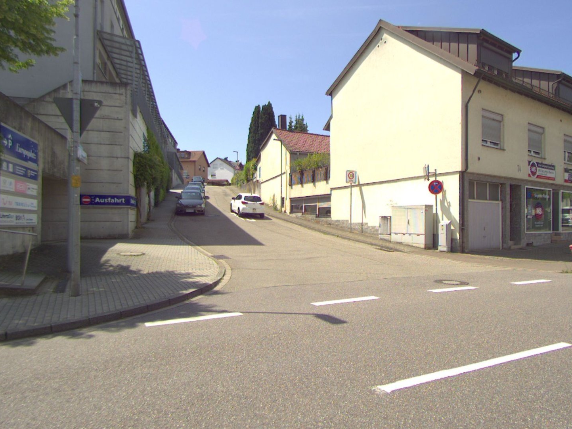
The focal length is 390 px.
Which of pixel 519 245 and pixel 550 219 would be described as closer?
pixel 519 245

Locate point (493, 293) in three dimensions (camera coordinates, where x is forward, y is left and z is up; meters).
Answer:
(7.78, -4.17, -1.54)

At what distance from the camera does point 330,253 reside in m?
13.4

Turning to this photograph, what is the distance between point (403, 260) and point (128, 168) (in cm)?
1171

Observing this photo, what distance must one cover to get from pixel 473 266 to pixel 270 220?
1351 centimetres

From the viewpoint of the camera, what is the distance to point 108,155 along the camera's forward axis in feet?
51.9

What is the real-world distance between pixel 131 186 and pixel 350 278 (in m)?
11.9

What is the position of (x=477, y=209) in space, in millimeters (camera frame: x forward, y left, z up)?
(16871, -8315, 213)

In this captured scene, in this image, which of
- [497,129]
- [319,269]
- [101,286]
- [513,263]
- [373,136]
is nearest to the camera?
[101,286]

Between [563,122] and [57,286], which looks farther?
[563,122]

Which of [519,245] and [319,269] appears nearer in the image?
[319,269]

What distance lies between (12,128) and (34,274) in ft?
12.8

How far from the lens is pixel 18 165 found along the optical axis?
10.1m

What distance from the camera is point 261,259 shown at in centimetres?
1203

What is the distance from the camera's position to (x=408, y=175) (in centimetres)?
1781

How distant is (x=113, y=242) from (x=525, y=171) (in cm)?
1840

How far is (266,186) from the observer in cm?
3386

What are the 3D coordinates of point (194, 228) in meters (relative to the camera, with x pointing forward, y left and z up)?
(18.75, 4.38, -0.66)

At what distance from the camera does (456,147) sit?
1558cm

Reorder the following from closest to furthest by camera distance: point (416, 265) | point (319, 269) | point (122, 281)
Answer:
point (122, 281)
point (319, 269)
point (416, 265)

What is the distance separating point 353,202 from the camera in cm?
2133

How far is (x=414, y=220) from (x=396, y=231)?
1.21 meters

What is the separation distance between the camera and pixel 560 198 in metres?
23.4
